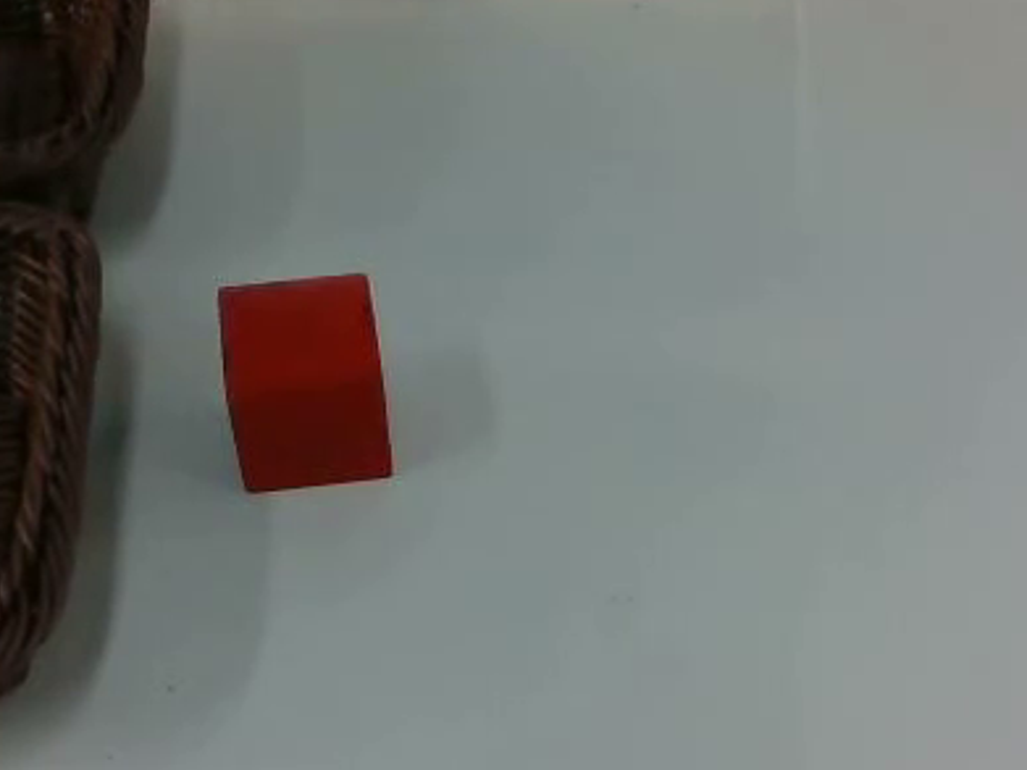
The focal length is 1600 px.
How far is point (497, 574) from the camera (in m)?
0.501
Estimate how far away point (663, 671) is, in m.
0.475
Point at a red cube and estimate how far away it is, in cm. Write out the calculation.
Location: (298, 342)
Edges: (292, 282), (316, 486)
Size in pixels = sqrt((316 - 292)^2 + (486 - 282)^2) = 205 px
Actual size ≈ 6.6 cm
Depth = focal length * actual size / size in pixels = 1600 * 6.6 / 205 = 51.5 cm
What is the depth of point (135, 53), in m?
0.576
